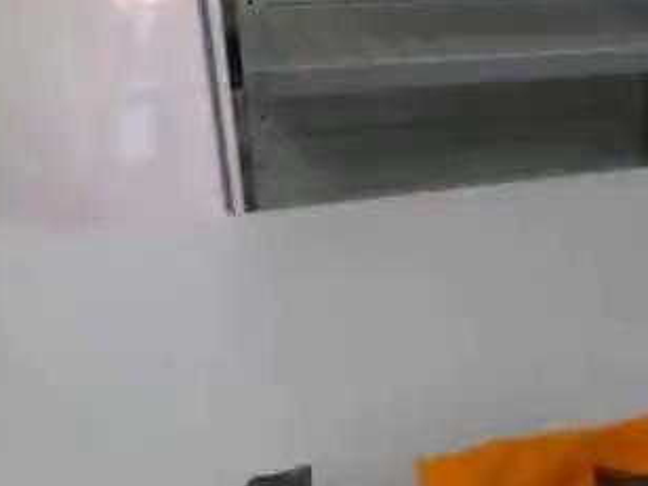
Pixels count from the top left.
I'd like the distance from the camera to point x=623, y=421.
Answer: Depth: 23.6 cm.
How far does the camera sit from point x=274, y=327?
Answer: Approximately 32.4 cm.
Camera-to-point x=110, y=367 range?
Answer: 30.5 cm.
Determine whether point x=53, y=453 is positioned at a distance of less than 20 cm from the camera.
Answer: no
Find the depth of point x=158, y=200.
Answer: Somewhere near 160.9 cm.
How far off is point x=78, y=167 from whoever took this picture?
Answer: 155.2 cm, roughly.
Along the viewing direction, how far away is point x=348, y=169?
Answer: 139.4 cm.
Find the real distance, not the image one, between point x=274, y=327 and point x=53, y=453.
Answer: My estimate is 10.6 cm.
